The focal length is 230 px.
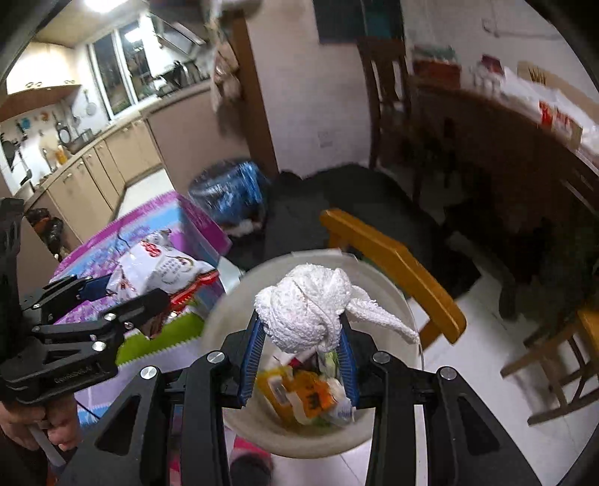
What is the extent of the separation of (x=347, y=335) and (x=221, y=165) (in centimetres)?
133.9

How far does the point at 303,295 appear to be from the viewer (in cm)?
10.9

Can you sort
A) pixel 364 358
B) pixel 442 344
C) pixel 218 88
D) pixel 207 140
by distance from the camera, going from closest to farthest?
pixel 364 358, pixel 442 344, pixel 218 88, pixel 207 140

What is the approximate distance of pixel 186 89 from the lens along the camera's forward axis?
87.4 cm

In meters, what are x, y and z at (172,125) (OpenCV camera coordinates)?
(-0.699, -0.719, 0.981)

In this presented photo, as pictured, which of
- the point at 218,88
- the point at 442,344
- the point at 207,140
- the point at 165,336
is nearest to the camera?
the point at 165,336

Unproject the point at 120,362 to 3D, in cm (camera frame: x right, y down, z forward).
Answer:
(-29.0, 17.4, 25.7)

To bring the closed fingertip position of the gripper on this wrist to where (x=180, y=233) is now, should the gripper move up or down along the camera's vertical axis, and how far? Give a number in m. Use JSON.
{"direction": "up", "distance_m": 0.087}

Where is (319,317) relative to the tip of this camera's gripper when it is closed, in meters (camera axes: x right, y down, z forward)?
(0.008, -0.007, -0.024)

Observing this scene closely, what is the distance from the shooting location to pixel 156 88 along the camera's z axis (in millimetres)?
1957

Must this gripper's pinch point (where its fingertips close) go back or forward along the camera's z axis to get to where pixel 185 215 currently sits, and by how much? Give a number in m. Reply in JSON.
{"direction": "forward", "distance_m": 0.434}

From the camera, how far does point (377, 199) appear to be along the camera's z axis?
1011mm

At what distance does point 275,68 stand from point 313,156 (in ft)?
1.854

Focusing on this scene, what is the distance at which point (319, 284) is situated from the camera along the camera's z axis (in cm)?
11.2

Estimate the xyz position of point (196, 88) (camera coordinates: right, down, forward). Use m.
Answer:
(-0.549, -0.895, 0.894)

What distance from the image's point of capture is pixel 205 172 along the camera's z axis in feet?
3.844

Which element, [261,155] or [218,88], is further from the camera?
[261,155]

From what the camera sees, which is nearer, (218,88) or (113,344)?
(113,344)

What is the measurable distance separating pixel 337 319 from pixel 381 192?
1082 mm

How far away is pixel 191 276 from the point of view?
0.203m

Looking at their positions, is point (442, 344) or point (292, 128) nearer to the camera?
point (442, 344)

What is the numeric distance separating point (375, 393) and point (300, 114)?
4.094 feet

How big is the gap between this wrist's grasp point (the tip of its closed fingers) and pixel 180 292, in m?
0.133

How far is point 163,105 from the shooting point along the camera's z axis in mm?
868

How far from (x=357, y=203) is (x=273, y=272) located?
788 mm

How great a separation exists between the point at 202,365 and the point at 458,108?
1.768 ft

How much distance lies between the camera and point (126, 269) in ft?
0.607
